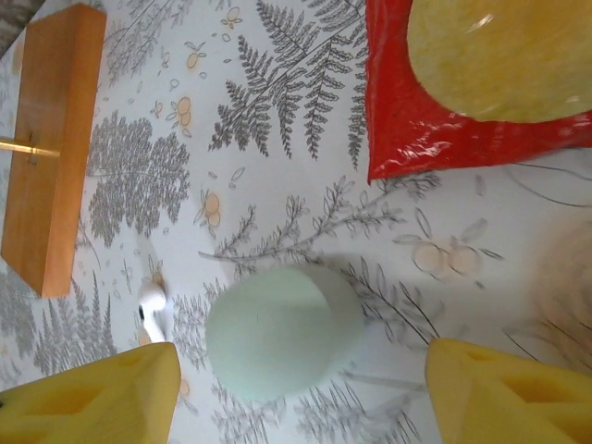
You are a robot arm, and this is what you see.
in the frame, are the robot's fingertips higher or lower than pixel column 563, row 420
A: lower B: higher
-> B
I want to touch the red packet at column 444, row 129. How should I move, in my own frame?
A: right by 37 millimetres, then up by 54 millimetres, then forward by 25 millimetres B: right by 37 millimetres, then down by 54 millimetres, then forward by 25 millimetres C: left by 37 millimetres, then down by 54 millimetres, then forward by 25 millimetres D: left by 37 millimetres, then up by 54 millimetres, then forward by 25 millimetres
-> A
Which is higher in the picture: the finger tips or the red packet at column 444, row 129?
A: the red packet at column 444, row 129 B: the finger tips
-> A
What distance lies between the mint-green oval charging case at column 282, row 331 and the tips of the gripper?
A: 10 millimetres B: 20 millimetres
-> B
